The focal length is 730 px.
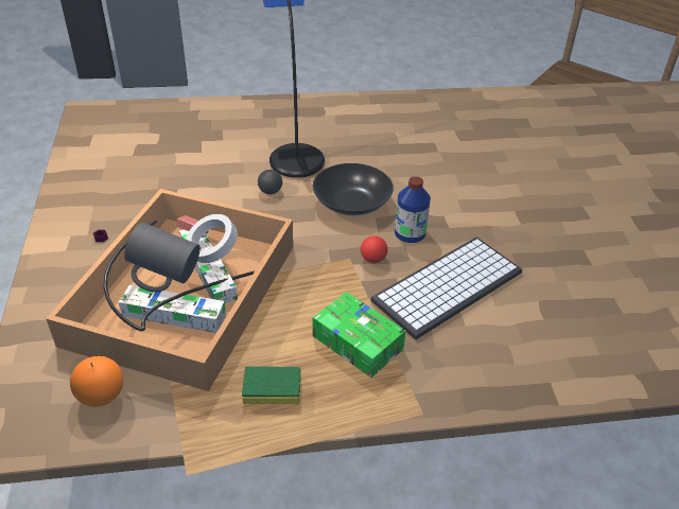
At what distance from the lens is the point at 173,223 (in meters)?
1.593

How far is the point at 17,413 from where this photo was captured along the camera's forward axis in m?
1.224

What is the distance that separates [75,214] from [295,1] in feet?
2.231

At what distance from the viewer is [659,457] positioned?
2.038 m

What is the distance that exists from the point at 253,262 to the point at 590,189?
827 millimetres

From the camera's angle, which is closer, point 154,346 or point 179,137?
point 154,346

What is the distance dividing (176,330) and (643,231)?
3.382ft

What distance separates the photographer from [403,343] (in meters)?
1.328

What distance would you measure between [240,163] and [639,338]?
3.207 ft

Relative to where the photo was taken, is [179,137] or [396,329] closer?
[396,329]

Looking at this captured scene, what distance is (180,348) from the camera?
4.365 ft

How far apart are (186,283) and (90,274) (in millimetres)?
182

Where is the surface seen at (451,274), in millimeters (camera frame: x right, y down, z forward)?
(227, 40, 1473)

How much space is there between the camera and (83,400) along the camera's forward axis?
47.11 inches

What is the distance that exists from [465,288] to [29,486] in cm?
128.9

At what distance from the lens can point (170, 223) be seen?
159.3 centimetres

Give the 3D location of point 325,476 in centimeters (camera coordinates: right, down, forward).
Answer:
(-3.8, 60.0, 197.6)

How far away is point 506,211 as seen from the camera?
1658mm

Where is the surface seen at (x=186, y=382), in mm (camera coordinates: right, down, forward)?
(-263, 220, 1268)

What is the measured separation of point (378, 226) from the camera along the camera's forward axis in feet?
5.274
